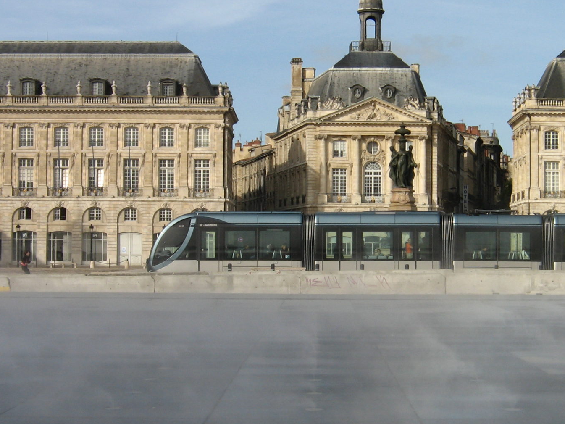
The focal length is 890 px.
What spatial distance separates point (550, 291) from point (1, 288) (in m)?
21.6

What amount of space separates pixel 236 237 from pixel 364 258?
21.4 ft

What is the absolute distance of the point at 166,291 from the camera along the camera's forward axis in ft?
114

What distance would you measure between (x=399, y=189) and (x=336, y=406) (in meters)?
40.4

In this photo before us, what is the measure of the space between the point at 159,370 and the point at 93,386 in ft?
5.48

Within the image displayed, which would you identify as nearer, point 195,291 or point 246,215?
point 195,291

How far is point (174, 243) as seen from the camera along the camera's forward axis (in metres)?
44.5

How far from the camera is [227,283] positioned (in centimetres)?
3484

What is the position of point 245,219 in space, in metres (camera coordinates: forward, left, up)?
(44.66, 1.82, -0.39)

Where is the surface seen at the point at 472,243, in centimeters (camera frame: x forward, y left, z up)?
(4449, -959, -157)

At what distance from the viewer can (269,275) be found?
1391 inches

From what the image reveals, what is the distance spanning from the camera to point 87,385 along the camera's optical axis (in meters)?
12.3

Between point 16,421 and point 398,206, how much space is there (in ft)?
136

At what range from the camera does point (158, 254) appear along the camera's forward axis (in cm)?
4500

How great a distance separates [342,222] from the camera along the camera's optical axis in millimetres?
44982

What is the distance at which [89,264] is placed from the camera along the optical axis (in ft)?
263

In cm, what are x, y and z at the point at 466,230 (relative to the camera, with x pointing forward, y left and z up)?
(4479, -933, -94)

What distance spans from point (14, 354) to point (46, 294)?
1962cm

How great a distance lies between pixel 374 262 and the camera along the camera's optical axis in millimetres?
44798
